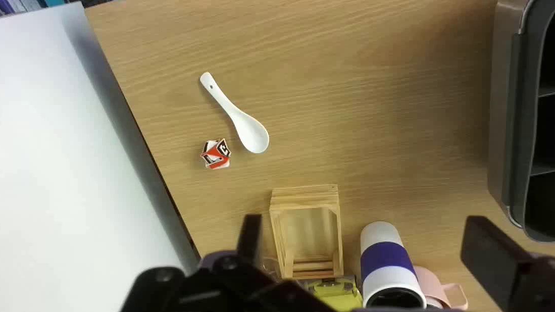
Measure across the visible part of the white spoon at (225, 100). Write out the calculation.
True size ≈ 14.2 cm
Edges: (203, 73), (264, 149)
Size in pixels = √((264 − 203)² + (149 − 73)²) = 97 px
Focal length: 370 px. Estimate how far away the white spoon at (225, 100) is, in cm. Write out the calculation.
Distance from the camera = focal length × true size ÷ size in pixels = 370 × 14.2 ÷ 97 = 54.2 cm
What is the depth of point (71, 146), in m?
0.56
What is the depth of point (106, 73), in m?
0.64
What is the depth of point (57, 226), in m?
0.52
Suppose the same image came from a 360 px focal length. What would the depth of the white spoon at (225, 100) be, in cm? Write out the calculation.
Distance from the camera = focal length × true size ÷ size in pixels = 360 × 14.2 ÷ 97 = 52.7 cm
